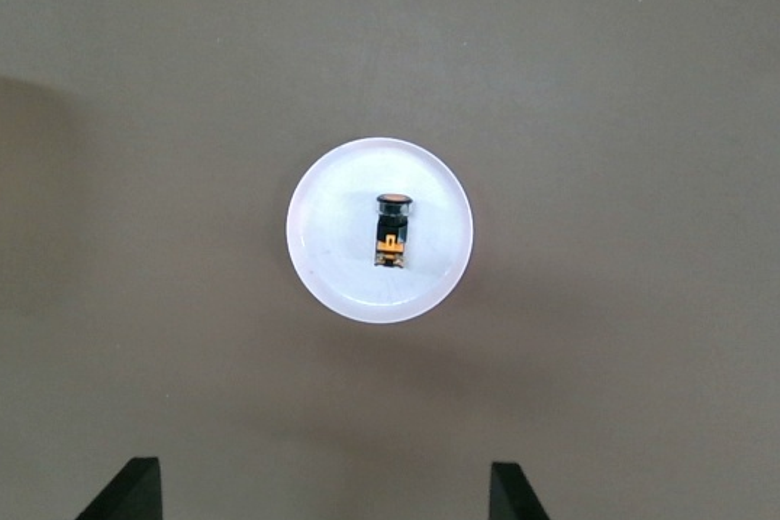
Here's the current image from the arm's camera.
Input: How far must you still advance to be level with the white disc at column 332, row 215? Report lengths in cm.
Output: Along where the gripper points, the separation between its tips and the white disc at column 332, row 215 is 41.9 cm.
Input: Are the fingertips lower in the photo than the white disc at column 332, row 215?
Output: Yes.
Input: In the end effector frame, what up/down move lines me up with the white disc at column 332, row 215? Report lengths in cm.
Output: From the hand camera's perspective, the white disc at column 332, row 215 is offset from the gripper centerline by 6.9 cm up.
